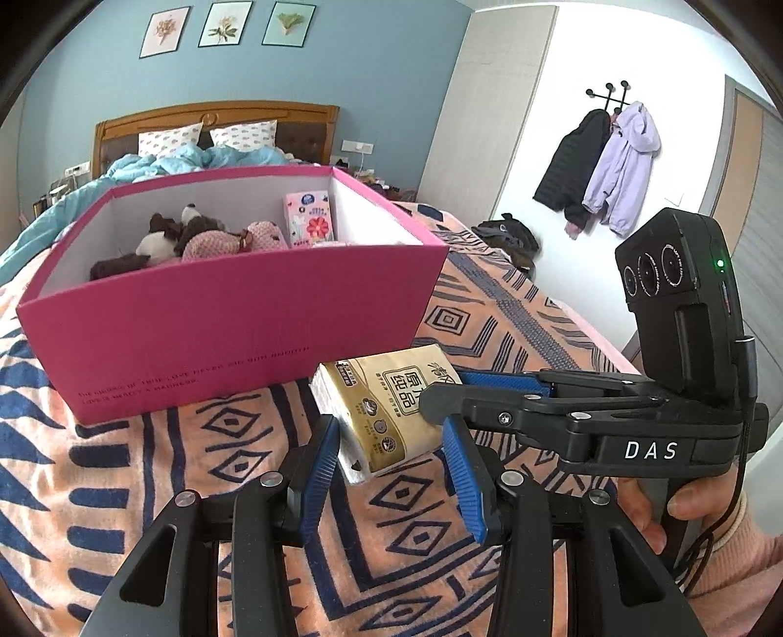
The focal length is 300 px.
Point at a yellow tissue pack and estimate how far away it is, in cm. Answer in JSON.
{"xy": [386, 406], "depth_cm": 12.7}
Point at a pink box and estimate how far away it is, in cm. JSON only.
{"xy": [235, 323], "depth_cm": 15.6}
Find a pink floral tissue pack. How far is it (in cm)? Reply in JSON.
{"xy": [309, 218], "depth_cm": 33.3}
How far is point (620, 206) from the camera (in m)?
0.989
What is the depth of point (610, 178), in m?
0.967
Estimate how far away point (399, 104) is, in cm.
179.1
